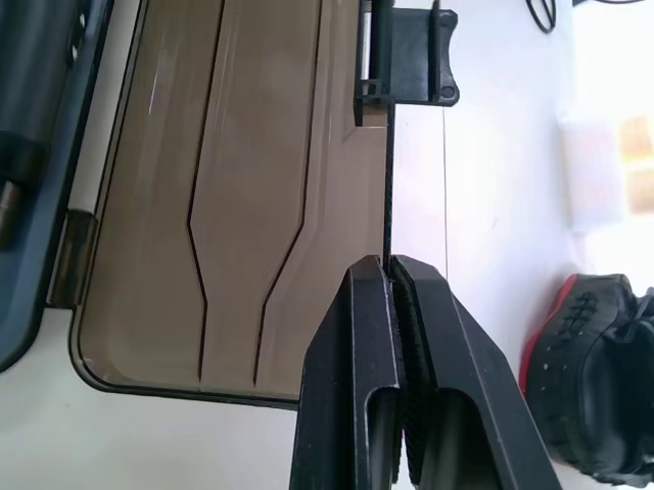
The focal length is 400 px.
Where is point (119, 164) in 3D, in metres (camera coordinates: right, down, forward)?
(-0.070, -0.027, 0.138)

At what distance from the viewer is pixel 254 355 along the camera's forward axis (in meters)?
0.122

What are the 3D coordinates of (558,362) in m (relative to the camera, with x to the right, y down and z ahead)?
(0.182, 0.092, 0.309)

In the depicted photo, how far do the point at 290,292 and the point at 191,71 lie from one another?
0.085m

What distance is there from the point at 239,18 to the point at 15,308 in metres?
0.121

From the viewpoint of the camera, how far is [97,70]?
0.455 feet

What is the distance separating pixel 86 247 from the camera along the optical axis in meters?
0.127

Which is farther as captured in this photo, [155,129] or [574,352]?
[574,352]

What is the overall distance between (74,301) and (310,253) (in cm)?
7.4

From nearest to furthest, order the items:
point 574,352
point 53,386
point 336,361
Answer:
point 336,361 → point 53,386 → point 574,352

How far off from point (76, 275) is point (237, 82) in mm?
84

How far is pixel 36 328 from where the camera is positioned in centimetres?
11.5

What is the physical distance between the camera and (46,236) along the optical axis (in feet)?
0.389

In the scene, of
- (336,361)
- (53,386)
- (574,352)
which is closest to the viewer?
(336,361)

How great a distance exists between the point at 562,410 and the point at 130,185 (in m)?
0.332

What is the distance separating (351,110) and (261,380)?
0.322 feet

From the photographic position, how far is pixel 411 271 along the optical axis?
79 mm

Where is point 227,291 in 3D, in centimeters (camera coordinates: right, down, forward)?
(-2.9, 1.5, 12.4)

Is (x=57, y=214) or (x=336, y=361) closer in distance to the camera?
(x=336, y=361)

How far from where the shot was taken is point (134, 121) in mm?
142

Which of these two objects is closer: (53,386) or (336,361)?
(336,361)

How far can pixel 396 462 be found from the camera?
64 mm

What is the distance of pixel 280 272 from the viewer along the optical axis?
12.9 cm
